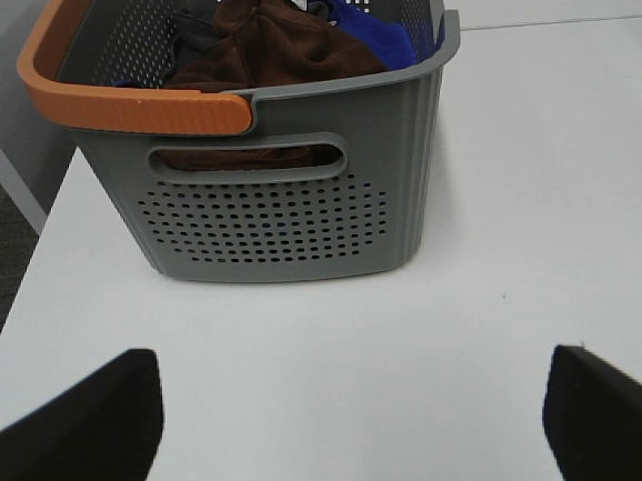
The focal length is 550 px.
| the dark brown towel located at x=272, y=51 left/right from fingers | 58 millimetres to the left |
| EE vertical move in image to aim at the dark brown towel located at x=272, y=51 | up |
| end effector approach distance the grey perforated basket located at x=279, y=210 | 254 millimetres |
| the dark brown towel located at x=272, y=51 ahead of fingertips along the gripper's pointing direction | 352 millimetres |
